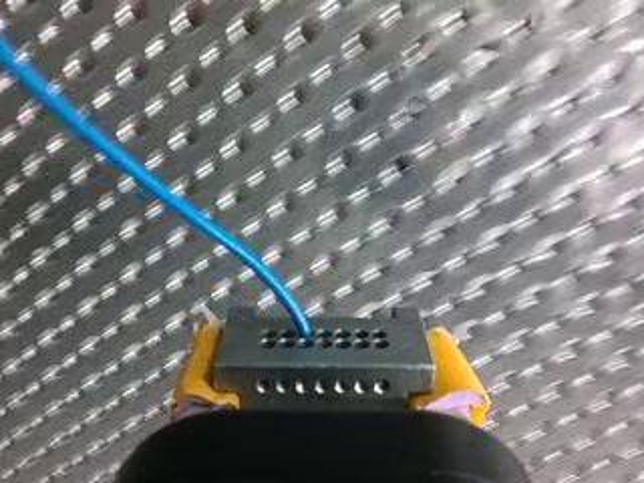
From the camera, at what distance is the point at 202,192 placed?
0.233m

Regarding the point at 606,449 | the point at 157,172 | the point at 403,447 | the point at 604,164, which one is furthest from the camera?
the point at 606,449

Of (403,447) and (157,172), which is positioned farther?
(157,172)

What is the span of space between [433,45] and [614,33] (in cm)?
5.5

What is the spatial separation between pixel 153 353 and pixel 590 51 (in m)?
0.207

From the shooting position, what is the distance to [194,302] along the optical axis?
0.836 feet

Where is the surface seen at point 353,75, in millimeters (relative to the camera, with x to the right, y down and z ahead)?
(11, -56, 208)

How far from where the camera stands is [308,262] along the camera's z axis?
239 mm

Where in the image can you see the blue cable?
[143, 176]

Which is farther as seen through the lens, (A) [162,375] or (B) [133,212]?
(A) [162,375]

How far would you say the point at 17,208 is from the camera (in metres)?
0.249

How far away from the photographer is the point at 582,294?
0.227 m

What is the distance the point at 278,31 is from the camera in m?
0.206

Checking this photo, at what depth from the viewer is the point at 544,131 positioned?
206 millimetres

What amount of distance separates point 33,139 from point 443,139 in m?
0.156

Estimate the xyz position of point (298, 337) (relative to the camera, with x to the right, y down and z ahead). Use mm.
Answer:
(-5, 19, 119)

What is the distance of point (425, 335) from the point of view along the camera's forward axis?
119mm

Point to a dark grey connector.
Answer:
(320, 355)

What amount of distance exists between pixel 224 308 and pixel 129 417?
0.082 metres
